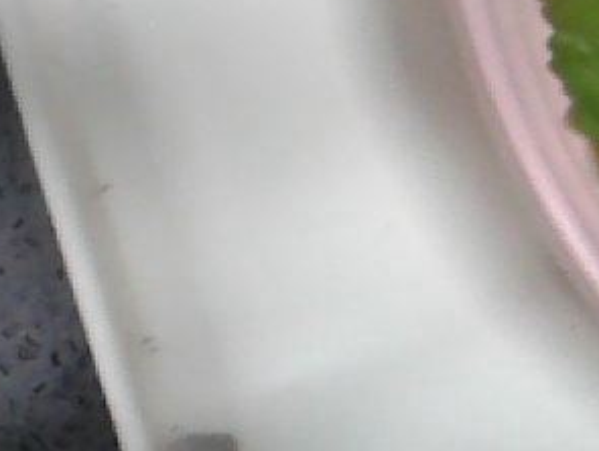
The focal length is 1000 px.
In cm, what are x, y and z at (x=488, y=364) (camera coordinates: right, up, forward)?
(2.6, -2.0, 14.4)

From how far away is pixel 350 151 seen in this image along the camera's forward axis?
14.4 cm

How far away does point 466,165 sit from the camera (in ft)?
0.476

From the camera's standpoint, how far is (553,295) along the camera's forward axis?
14.5cm

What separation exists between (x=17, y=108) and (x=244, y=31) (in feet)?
0.114

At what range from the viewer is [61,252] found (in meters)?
0.143

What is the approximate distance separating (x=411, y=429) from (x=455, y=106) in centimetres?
4.6

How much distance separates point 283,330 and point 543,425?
3.8cm

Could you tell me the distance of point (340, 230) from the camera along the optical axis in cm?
14.3

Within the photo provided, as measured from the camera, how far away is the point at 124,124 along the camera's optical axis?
0.139 m

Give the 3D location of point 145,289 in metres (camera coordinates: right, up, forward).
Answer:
(-0.021, -0.009, 0.135)

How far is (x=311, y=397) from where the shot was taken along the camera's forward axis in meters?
0.137

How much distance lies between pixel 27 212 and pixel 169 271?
0.024 m

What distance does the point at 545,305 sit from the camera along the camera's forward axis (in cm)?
14.5

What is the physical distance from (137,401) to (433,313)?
0.043 m

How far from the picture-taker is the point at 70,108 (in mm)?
136

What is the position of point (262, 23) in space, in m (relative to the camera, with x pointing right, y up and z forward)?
(-0.005, 0.029, 0.143)

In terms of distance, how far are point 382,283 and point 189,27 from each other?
0.149ft
